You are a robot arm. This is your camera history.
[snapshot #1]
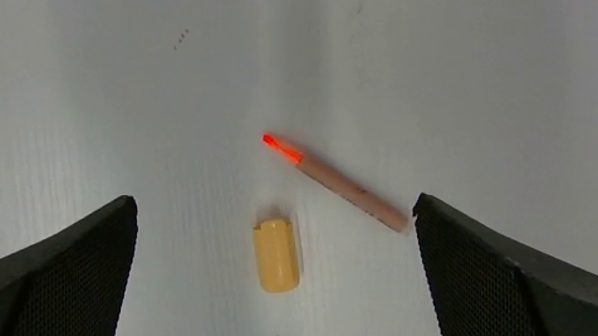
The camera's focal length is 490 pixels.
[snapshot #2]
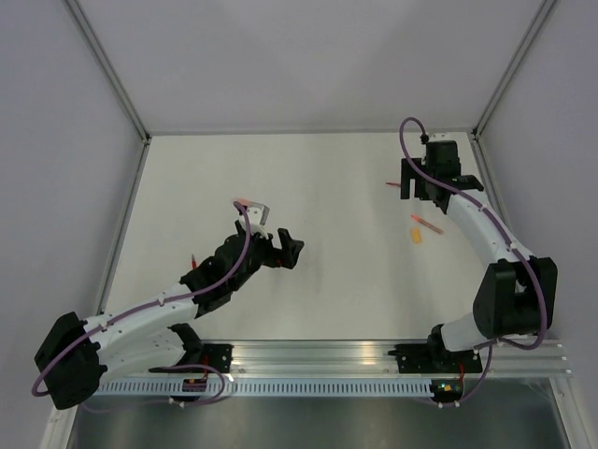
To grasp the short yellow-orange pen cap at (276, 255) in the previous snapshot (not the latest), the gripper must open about 26 mm.
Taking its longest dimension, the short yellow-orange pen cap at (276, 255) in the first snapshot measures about 44 mm.
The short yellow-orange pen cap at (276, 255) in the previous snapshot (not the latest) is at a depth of 282 mm.
